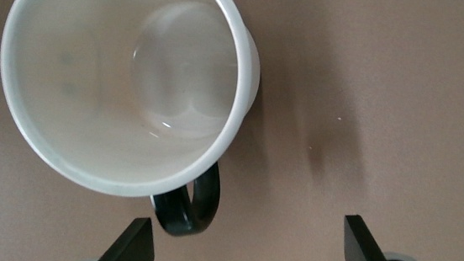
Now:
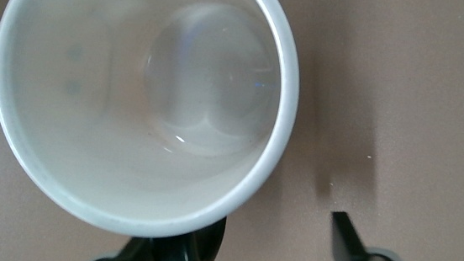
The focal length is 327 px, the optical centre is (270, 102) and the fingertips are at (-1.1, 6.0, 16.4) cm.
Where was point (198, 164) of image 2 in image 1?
[188, 144]
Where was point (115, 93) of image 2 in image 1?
[106, 91]
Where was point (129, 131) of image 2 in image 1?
[123, 122]
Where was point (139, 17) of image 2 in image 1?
[119, 23]
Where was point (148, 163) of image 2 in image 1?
[143, 146]
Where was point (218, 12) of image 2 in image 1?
[189, 9]
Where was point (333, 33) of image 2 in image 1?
[294, 16]
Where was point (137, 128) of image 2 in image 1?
[130, 119]
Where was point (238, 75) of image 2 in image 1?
[215, 64]
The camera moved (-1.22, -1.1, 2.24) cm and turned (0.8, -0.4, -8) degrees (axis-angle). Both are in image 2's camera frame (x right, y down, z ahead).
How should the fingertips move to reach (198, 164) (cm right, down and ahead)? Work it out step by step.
In image 1: (188, 144)
Lens distortion: small
Without the rotation = (188, 144) rotated by (-0.8, 0.4, 8) degrees = (185, 137)
Parallax in y = 137 - 164 = -27 px
Pixels from centre = 137 - 102 = 35 px
Depth = (focal length * move down - pixels from centre * move ahead) / parallax = (327 * (-1.1) - 35 * 2.24) / (-27) = (-359.7 - 78.4) / (-27) = -438.1 / (-27) = 16.2 cm
Right of the camera = (x - centre x) * depth / focal length = (198 - 270) * 16.2 / 327 = -3.6 cm
Down from the camera = (y - centre y) * depth / focal length = (164 - 102) * 16.2 / 327 = 3.1 cm
Offset = (right, down, depth) - fingertips = (-3.6, 3.1, 16.2) - (-1.1, 6.0, 16.4) = (-2.5, -2.9, -0.2) cm
Between the fingers? no
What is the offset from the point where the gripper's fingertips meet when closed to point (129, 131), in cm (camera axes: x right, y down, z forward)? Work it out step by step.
In image 1: (123, 122)
Lens distortion: small
Without the rotation = (123, 122) rotated by (-0.8, 0.4, 8) degrees = (124, 106)
Parallax in y = 106 - 131 = -25 px
Pixels from centre = 106 - 102 = 4 px
Depth = (focal length * move down - pixels from centre * move ahead) / parallax = (327 * (-1.1) - 4 * 2.24) / (-25) = (-359.7 - 8.96) / (-25) = -368.66 / (-25) = 14.7 cm
Right of the camera = (x - centre x) * depth / focal length = (129 - 270) * 14.7 / 327 = -6.3 cm
Down from the camera = (y - centre y) * depth / focal length = (131 - 102) * 14.7 / 327 = 1.3 cm
Offset = (right, down, depth) - fingertips = (-6.3, 1.3, 14.7) - (-1.1, 6.0, 16.4) = (-5.2, -4.7, -1.7) cm
Between the fingers? no
